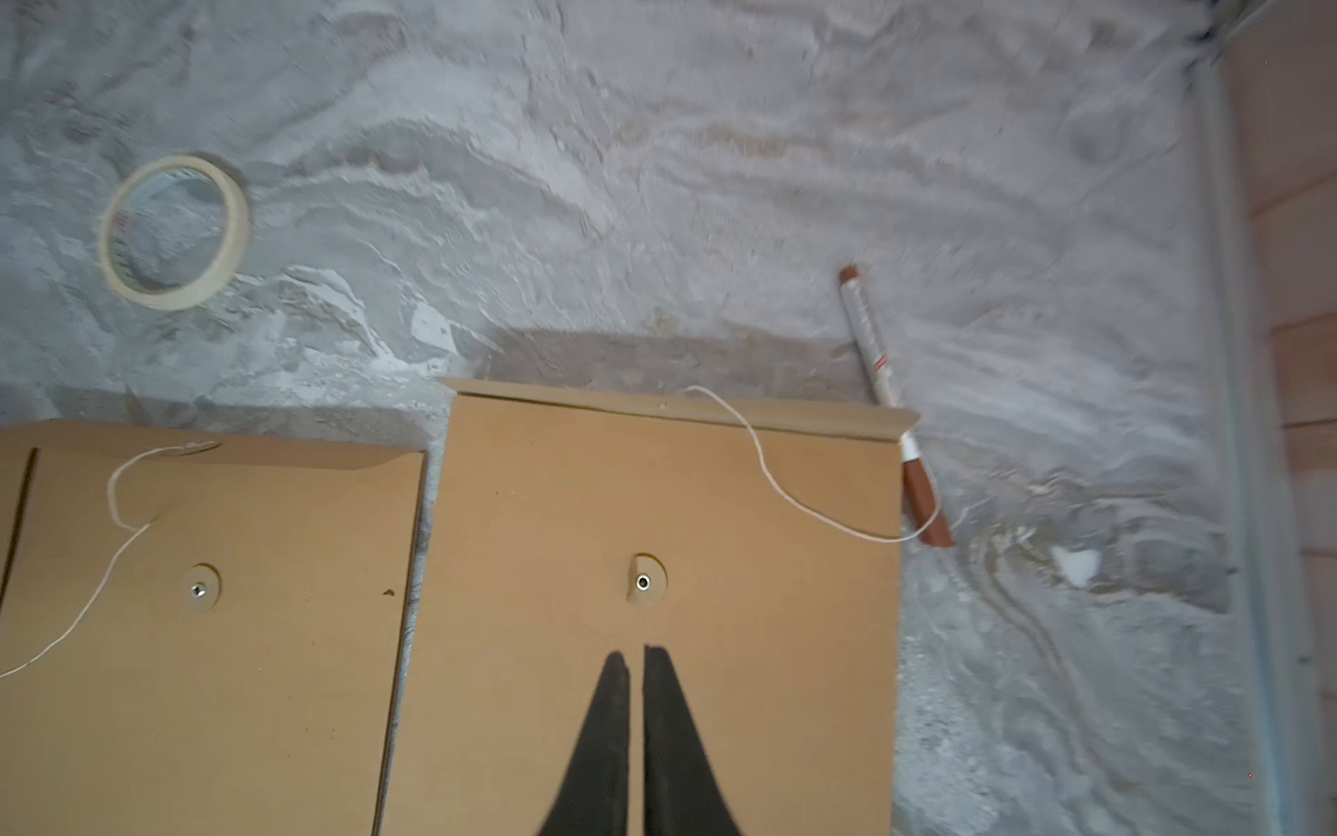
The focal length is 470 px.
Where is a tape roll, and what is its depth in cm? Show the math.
Pixel: (174, 169)
Edges: (143, 305), (205, 160)
Size in the image = √((205 − 143)² + (305 − 160)²) = 158 px
Real size ≈ 9.3 cm
Distance from the camera = focal length × real size / size in the image = 470 × 9.3 / 158 = 27.7 cm
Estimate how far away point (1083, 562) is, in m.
0.23
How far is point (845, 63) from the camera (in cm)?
28.5
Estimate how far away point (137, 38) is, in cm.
32.8
